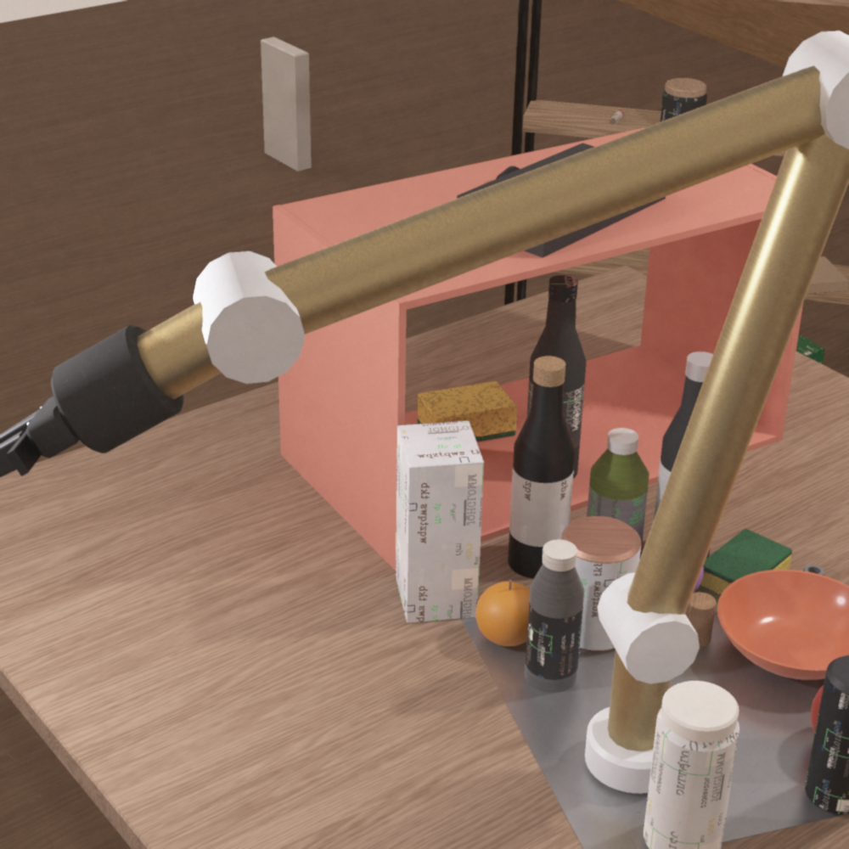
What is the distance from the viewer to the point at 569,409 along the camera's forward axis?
5.635 feet

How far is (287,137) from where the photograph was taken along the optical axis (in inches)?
176.25

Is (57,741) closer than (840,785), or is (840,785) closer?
(840,785)

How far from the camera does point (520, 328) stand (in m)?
2.10

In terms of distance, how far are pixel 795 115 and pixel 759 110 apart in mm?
25

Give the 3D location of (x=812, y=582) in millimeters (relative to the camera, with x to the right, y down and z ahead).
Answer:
(377, 154, 1570)

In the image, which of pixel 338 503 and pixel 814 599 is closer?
pixel 814 599

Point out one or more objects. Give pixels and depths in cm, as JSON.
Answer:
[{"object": "box", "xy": [438, 520], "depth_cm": 150.2}, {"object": "bowl", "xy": [787, 621], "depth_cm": 156.4}]

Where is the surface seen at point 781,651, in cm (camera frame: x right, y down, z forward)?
(33.8, 21.5, 152.4)

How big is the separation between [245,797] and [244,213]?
9.947 feet

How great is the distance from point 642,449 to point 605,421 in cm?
7.1

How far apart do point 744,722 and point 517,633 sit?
0.22m

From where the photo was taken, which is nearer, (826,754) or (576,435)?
(826,754)

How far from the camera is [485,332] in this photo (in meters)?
2.09

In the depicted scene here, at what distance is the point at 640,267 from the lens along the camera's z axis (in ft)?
10.79

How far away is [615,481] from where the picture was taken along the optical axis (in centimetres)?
159.1

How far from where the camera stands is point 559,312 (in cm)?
167.3

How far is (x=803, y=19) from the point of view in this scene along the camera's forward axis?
5.22 meters
